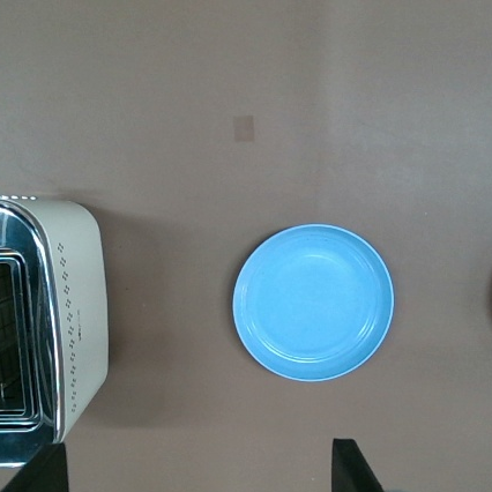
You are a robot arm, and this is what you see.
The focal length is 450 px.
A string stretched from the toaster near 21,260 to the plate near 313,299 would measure 0.341m.
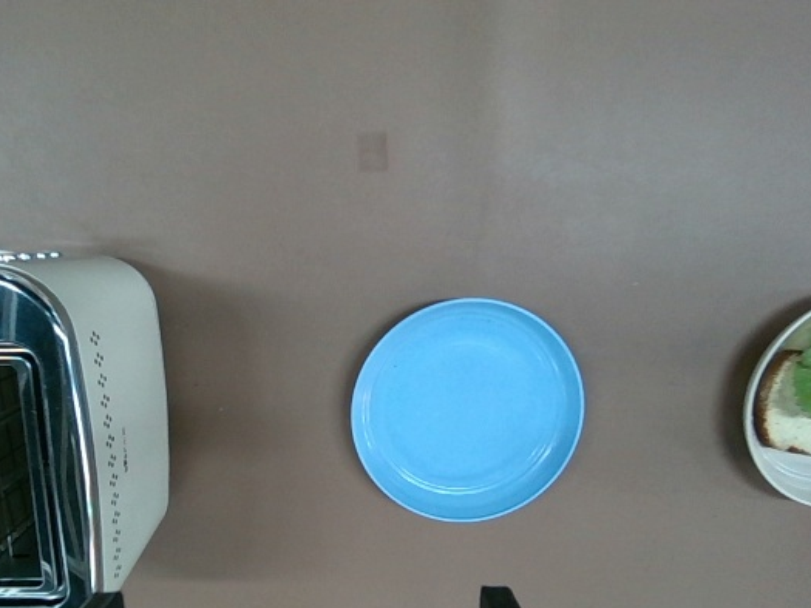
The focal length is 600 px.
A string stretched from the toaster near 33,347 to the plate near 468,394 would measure 0.340m.
